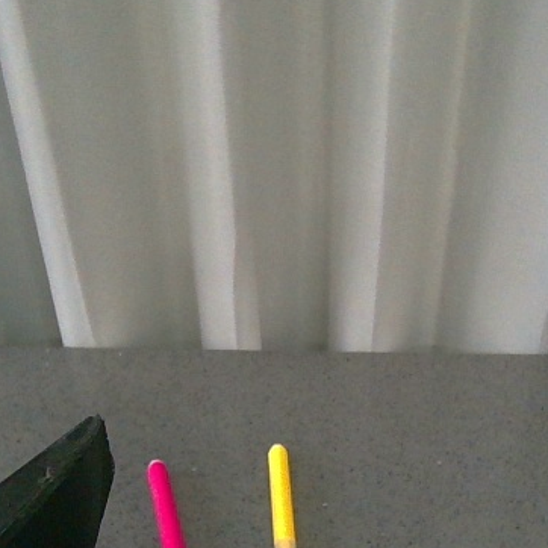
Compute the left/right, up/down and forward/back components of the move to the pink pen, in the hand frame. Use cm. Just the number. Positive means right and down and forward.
[-10.7, 28.1, 23.1]
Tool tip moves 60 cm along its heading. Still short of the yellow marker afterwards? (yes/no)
no
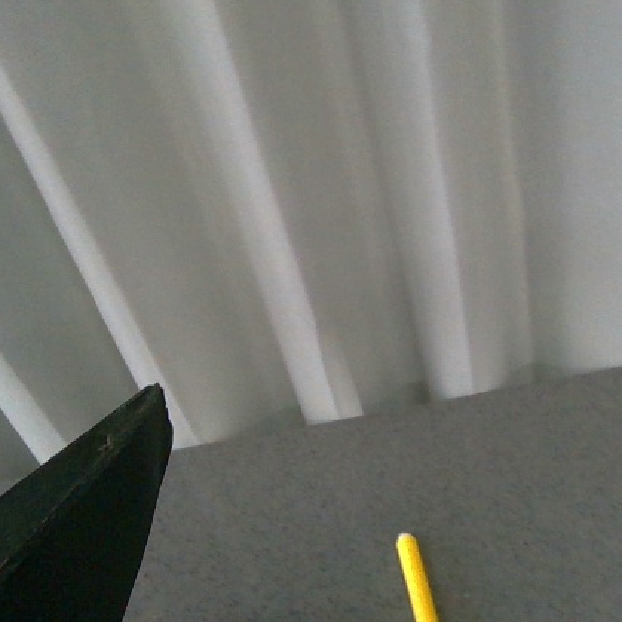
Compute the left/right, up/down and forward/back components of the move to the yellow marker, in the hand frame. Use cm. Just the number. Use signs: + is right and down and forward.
[4.0, 35.4, 19.2]
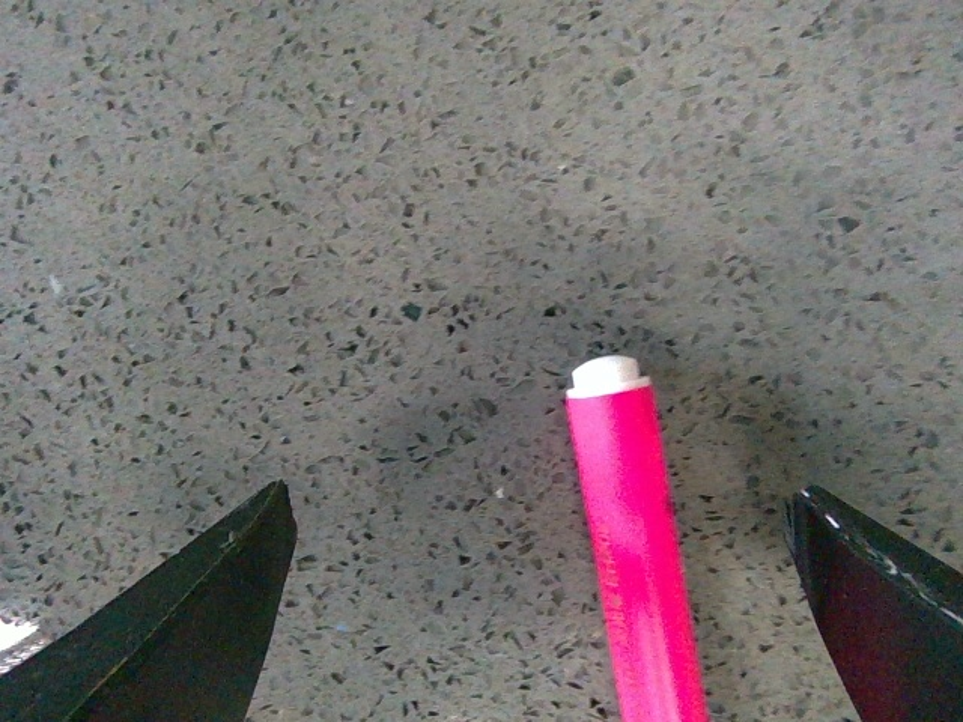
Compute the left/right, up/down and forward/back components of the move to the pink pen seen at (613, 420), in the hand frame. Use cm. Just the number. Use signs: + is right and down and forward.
[1.4, -1.3, 0.6]
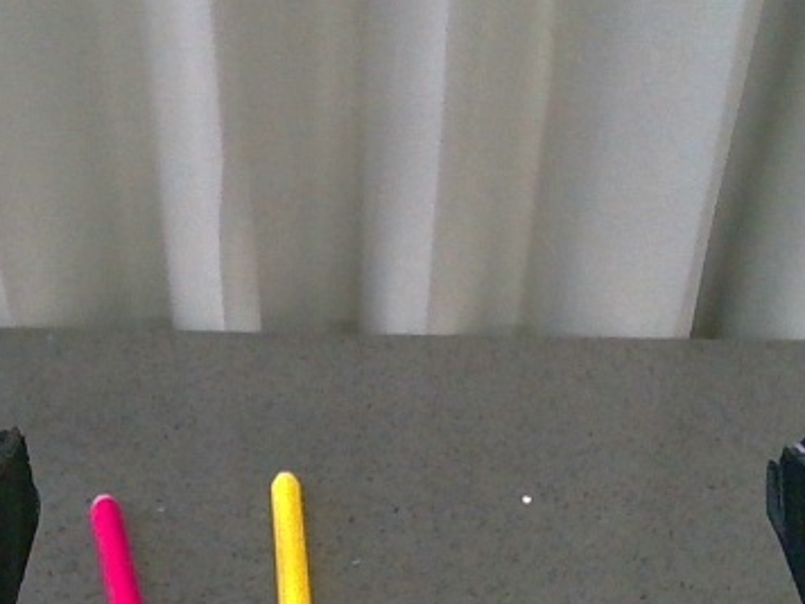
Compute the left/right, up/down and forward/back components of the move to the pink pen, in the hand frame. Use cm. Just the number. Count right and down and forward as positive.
[-10.3, 28.3, 22.1]
